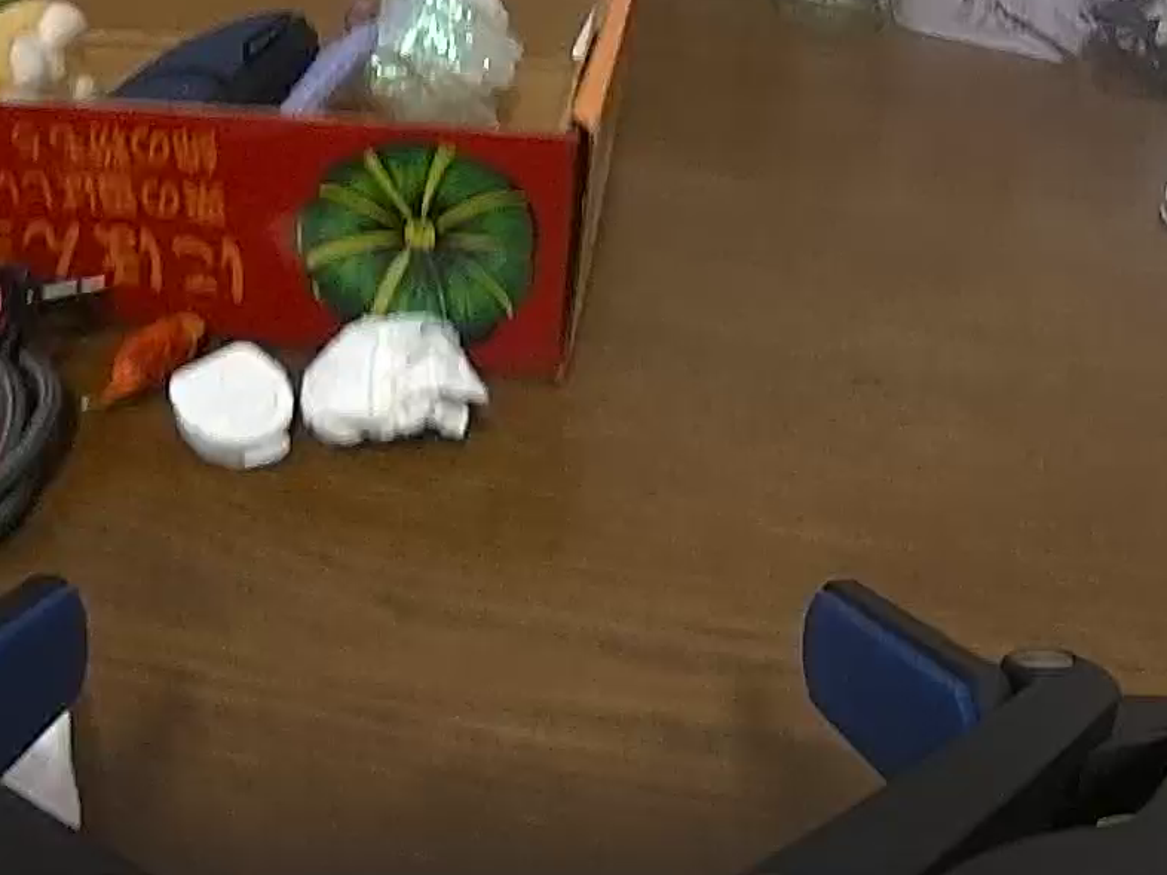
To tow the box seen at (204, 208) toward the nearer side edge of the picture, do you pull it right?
no
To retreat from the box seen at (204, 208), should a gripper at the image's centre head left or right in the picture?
right
